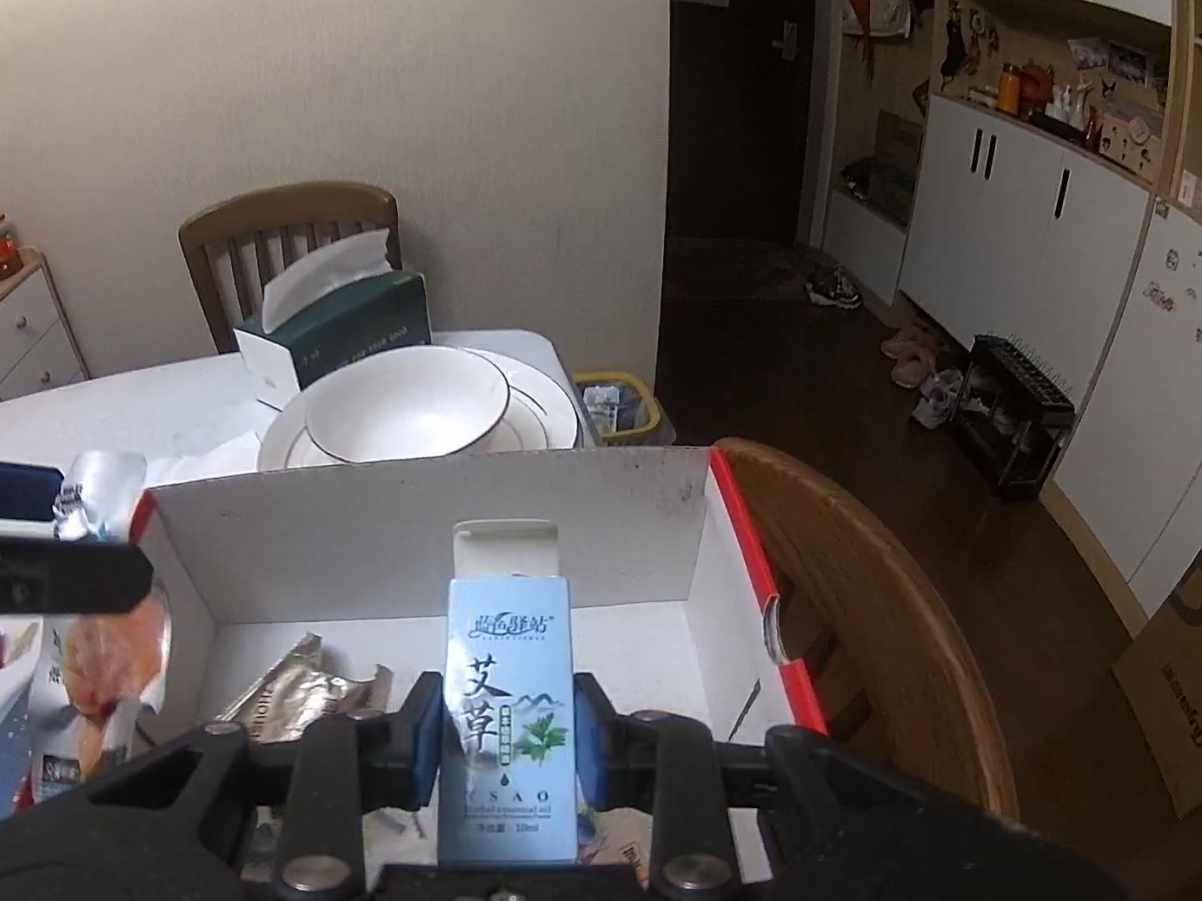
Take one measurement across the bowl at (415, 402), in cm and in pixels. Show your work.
Real size ~ 11.9 cm
Edges: (306, 411), (509, 394)
Size in pixels = sqrt((509 - 306)**2 + (411 - 394)**2) = 204 px
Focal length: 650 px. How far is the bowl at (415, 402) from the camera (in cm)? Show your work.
Distance = focal length * real size / size in pixels = 650 * 11.9 / 204 = 37.9 cm
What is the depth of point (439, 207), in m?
1.112
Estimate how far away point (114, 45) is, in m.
0.766
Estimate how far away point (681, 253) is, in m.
2.592
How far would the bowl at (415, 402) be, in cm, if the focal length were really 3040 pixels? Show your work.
Distance = focal length * real size / size in pixels = 3040 * 11.9 / 204 = 177.3 cm
